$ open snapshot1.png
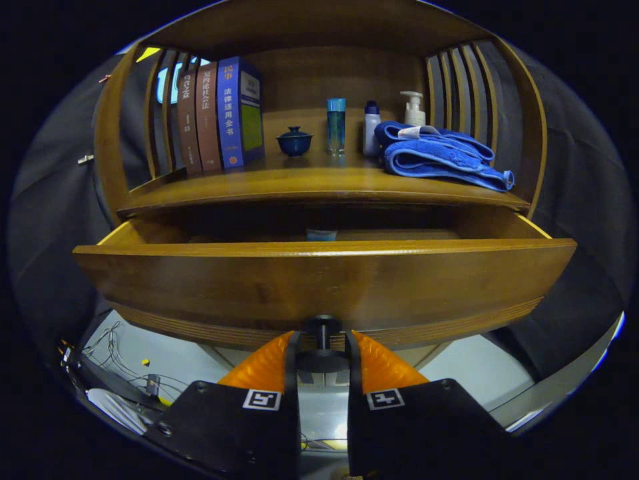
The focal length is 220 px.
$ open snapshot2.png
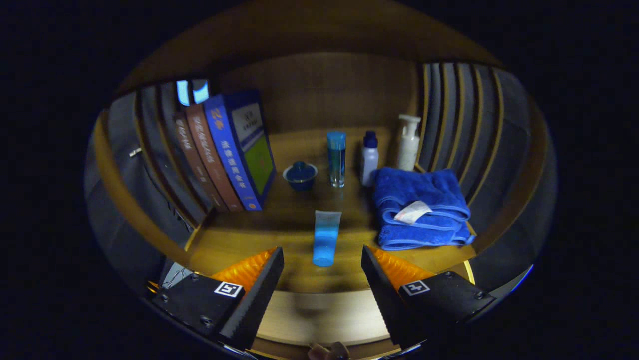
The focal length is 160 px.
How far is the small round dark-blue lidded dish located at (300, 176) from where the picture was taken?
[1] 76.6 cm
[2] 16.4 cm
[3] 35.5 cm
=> 3
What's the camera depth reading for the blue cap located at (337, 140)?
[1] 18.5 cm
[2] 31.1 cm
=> 2
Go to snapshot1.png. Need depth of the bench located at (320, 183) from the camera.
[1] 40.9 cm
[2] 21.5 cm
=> 2
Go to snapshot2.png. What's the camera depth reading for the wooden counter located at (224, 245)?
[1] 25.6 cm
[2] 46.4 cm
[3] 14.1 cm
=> 1
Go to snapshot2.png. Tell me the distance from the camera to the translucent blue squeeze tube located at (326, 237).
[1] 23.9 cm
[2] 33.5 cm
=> 1
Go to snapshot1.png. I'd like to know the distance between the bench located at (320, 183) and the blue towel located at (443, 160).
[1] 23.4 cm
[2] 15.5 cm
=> 2
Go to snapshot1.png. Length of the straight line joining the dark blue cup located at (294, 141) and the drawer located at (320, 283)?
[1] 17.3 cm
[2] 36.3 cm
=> 2
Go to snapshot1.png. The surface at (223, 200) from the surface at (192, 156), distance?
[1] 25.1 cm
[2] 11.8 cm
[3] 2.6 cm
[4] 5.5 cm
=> 1
